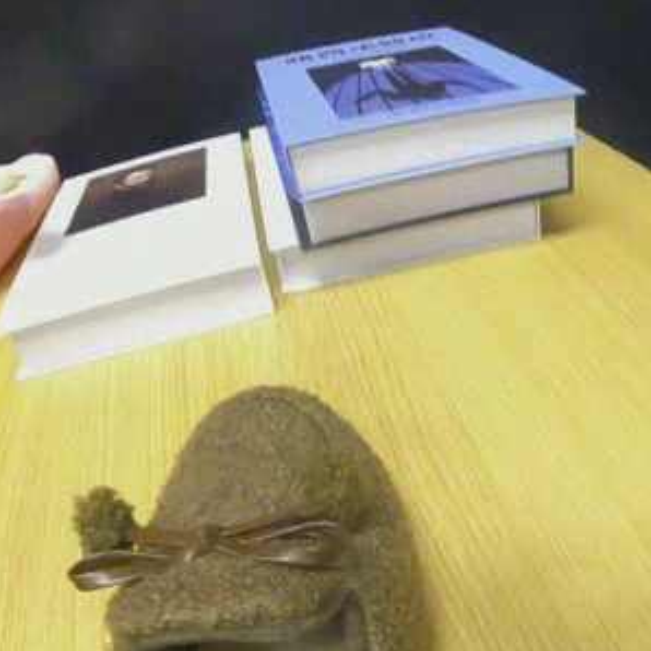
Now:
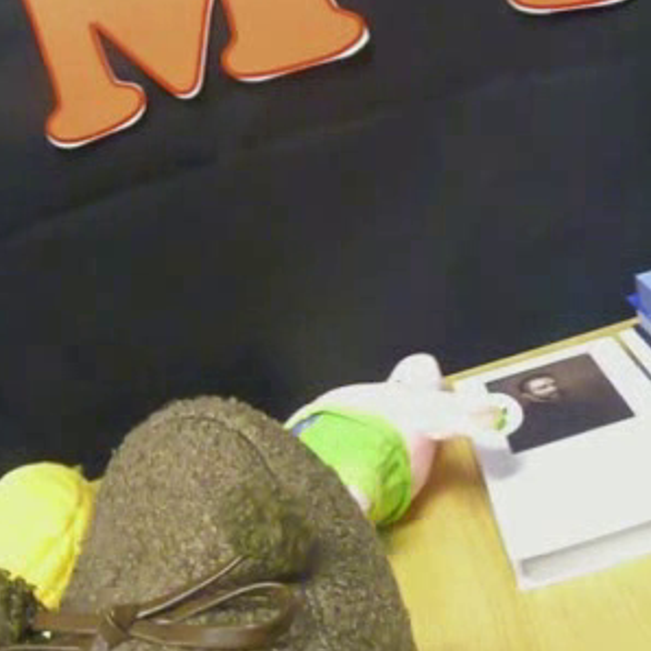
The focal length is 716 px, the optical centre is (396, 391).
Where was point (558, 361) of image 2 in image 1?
[173, 155]
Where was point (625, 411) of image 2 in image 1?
[198, 192]
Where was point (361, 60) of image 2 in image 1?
out of view
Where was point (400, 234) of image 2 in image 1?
[58, 47]
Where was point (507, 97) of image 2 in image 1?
out of view
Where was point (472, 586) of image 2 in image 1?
out of view
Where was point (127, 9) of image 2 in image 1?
out of view
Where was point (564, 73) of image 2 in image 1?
out of view
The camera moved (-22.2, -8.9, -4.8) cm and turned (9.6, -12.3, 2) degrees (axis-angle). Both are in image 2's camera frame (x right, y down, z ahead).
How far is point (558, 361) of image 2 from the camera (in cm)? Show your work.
Match in image 1: (173, 155)
Lens distortion: too large to triangulate
Estimated depth ≈ 65.5 cm
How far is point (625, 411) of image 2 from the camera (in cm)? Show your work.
Match in image 1: (198, 192)
Lens distortion: too large to triangulate
Estimated depth ≈ 55.5 cm
